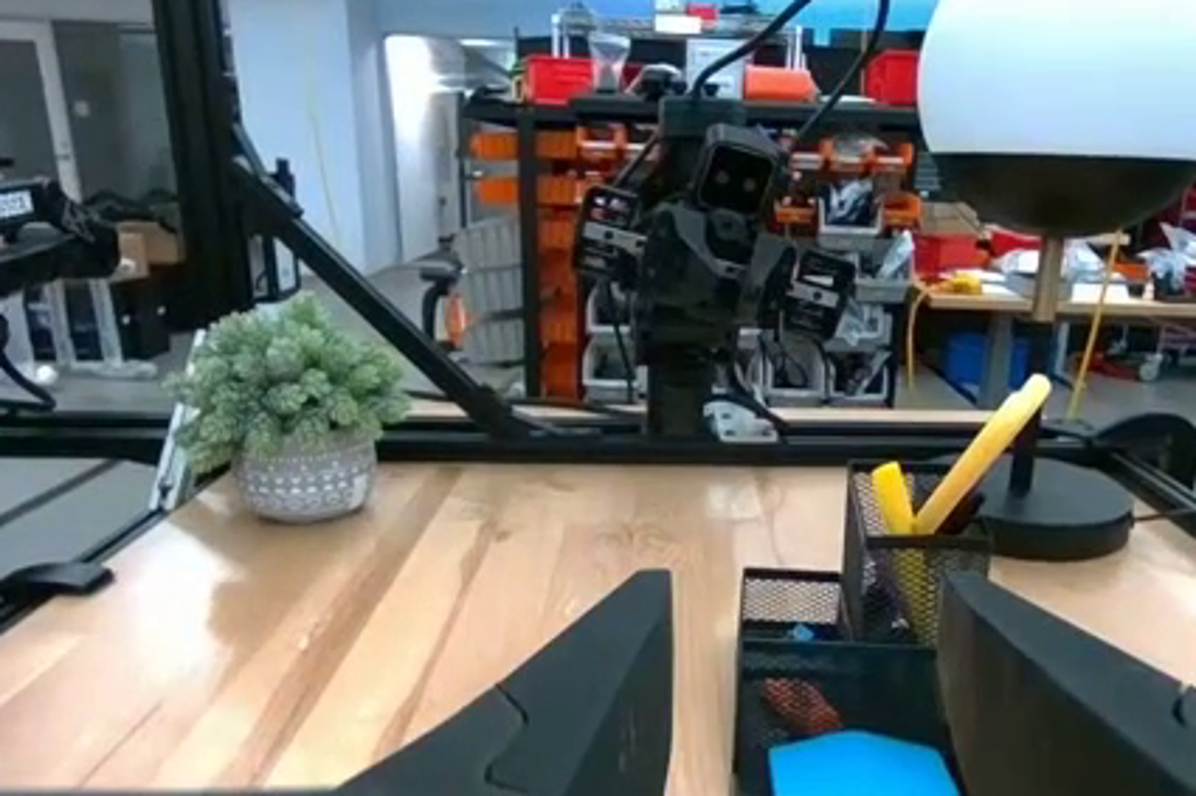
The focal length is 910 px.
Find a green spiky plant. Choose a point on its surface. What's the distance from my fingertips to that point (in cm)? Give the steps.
Where the fingertips would meet: pixel (801, 607), depth ~ 10.9 cm
Green spiky plant: pixel (294, 392), depth ~ 56.9 cm
Forward = object depth - fingertip depth = 56.9 - 10.9 = 46.0 cm
Right of the fingertips ~ -27.4 cm
Down from the fingertips ~ -5.6 cm
Total distance = sqrt(forward**2 + right**2 + down**2) = sqrt(46.0**2 + (-27.4)**2 + (-5.6)**2) = 53.8 cm
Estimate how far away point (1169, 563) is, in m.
0.60
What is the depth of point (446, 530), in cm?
61.6
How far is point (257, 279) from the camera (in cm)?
70.9
